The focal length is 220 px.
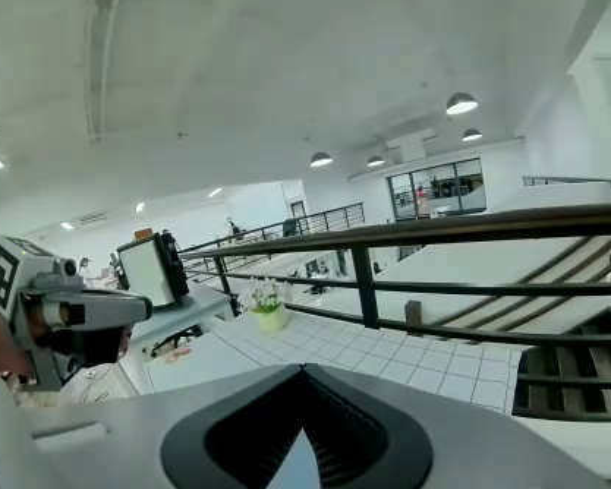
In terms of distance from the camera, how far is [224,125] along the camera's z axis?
13.728 feet

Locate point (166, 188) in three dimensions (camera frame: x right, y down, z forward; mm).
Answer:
(-2685, -1115, 3837)

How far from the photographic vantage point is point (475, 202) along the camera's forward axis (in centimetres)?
529.5

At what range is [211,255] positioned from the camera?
1825mm

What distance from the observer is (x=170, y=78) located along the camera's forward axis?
8.338ft

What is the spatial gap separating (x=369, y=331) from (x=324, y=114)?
205.40 inches

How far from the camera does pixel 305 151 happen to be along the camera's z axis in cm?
569.9

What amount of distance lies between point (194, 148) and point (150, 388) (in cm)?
451.3

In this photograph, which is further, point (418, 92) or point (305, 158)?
point (305, 158)

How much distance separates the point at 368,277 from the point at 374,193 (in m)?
6.24

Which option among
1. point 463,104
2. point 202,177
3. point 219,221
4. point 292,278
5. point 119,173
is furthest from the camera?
point 219,221

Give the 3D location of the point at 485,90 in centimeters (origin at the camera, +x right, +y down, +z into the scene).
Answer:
(390.4, -345.1, 348.0)

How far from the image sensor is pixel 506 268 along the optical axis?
58.81 inches

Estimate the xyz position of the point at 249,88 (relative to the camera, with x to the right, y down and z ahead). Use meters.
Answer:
(-0.971, -2.739, 3.401)

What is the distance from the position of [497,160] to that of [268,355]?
7.25 m

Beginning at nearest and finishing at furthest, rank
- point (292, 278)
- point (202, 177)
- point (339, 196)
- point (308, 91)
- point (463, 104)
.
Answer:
1. point (292, 278)
2. point (463, 104)
3. point (308, 91)
4. point (202, 177)
5. point (339, 196)

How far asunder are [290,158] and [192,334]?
465.2 cm

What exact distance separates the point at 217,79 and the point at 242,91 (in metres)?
0.56

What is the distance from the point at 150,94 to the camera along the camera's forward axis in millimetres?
2672

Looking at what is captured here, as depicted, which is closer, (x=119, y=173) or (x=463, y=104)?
(x=463, y=104)

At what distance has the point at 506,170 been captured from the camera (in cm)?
460.3

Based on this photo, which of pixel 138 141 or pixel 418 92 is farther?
pixel 418 92

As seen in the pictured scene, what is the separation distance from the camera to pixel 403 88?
3.83m
